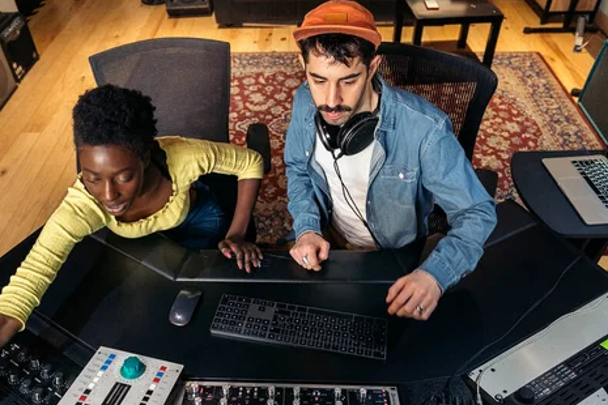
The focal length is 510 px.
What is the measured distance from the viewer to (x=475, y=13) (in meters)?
3.12

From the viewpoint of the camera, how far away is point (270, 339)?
107cm

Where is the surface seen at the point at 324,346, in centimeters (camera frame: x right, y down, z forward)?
(4, 29, 106)

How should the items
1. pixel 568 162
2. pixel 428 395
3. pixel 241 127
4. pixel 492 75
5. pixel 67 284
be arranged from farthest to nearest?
1. pixel 241 127
2. pixel 568 162
3. pixel 492 75
4. pixel 67 284
5. pixel 428 395

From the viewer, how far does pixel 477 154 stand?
9.20 feet

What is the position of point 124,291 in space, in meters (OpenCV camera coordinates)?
(-0.41, 0.21, 1.16)

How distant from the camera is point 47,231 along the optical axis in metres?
1.17

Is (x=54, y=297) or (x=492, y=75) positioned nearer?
(x=54, y=297)

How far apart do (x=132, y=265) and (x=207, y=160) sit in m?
0.39

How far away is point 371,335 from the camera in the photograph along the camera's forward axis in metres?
1.08

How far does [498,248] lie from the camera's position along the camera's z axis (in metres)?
1.28

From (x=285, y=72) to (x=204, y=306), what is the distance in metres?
2.60

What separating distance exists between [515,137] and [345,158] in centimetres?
187

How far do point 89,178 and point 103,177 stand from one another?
43mm

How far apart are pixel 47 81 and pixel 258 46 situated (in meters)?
1.54

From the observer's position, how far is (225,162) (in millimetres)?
1515

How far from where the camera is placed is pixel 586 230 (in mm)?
1535

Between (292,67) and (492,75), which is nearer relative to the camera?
(492,75)

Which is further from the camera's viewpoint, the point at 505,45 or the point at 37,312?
the point at 505,45

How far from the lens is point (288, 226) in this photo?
240 centimetres

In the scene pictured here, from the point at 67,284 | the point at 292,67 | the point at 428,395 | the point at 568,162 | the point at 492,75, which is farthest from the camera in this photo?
the point at 292,67

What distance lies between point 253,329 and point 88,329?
0.36m

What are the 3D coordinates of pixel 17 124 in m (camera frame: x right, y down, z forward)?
(-1.80, -0.49, 3.11)
